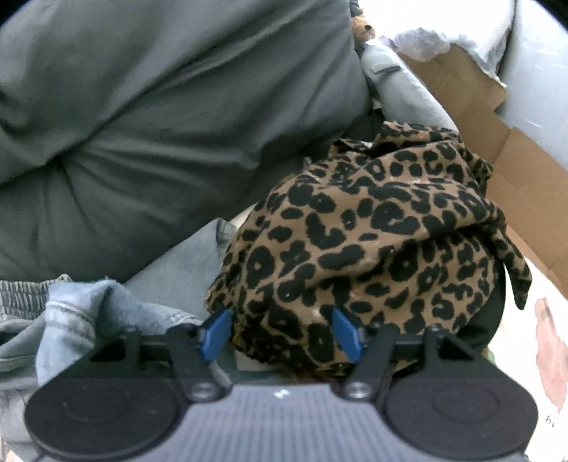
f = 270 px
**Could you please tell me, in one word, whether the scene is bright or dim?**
Bright

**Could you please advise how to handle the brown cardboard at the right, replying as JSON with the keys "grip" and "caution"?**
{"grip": "pinch an exposed edge gently", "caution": "avoid squeezing hard, as cardboard can crease or tear"}

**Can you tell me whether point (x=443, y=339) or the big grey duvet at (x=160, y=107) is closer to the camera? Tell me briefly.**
Point (x=443, y=339), I think.

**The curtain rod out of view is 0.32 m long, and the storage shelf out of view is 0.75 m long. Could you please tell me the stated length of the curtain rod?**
The curtain rod is stated to be 0.32 m long.

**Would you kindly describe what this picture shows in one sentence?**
A black gripper with blue-tipped fingers is in front of a crumpled leopard-print cloth, with a large dark grey padded item and some light blue fabric nearby.

